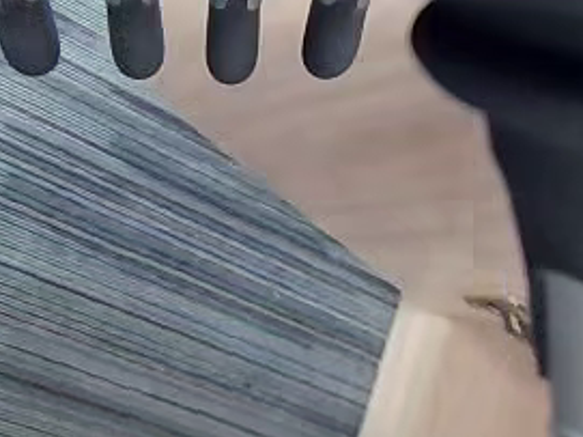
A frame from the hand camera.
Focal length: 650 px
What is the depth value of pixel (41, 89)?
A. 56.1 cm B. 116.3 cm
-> A
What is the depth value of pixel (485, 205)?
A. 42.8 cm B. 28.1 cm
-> A
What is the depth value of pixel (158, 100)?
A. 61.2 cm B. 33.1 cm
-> A
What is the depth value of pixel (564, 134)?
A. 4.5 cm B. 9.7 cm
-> A
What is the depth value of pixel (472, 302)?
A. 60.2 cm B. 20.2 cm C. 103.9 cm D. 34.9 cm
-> A
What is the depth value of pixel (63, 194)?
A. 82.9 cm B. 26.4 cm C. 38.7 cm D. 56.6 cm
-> D
